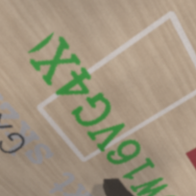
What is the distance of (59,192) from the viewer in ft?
0.397

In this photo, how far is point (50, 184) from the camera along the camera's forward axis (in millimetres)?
118

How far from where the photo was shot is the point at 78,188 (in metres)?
0.123

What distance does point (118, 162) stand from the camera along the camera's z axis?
0.122m
